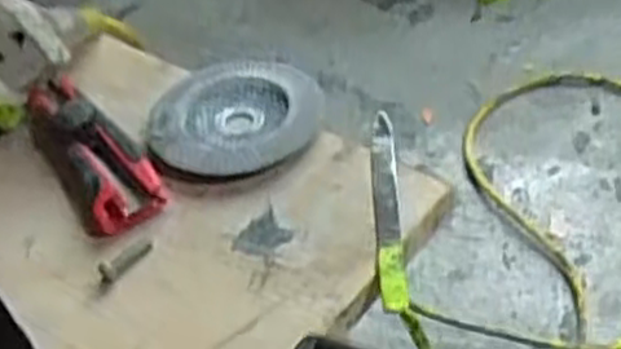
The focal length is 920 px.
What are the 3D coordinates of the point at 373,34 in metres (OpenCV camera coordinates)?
(0.082, -0.180, 1.196)

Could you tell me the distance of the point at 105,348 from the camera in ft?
1.441

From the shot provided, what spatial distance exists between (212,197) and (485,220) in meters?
0.490

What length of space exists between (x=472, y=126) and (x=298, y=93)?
0.523 m

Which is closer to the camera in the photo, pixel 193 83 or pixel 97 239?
pixel 97 239

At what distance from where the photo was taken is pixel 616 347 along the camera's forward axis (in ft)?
2.594

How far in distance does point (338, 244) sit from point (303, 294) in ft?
0.108

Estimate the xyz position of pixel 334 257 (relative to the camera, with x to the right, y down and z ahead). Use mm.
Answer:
(12, 41, 453)

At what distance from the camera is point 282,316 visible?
1.427 feet

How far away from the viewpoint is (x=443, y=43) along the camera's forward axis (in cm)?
111.7

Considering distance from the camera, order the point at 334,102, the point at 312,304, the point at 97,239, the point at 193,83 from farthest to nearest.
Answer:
the point at 334,102 → the point at 193,83 → the point at 97,239 → the point at 312,304

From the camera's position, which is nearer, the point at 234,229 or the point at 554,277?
the point at 234,229

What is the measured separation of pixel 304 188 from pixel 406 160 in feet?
1.785

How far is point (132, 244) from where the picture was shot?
47.6cm

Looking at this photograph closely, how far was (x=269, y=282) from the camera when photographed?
0.451 meters

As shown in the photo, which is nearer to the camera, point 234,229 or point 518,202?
point 234,229

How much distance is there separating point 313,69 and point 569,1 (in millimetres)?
343

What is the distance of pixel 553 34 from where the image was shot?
111.6 cm

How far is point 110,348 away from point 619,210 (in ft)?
2.024

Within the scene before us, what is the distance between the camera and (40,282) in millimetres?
479

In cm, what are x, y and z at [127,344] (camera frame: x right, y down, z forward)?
(-8.2, 7.8, 43.8)

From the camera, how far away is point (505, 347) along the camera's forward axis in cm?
82.4

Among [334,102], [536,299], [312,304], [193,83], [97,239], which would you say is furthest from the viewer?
[334,102]
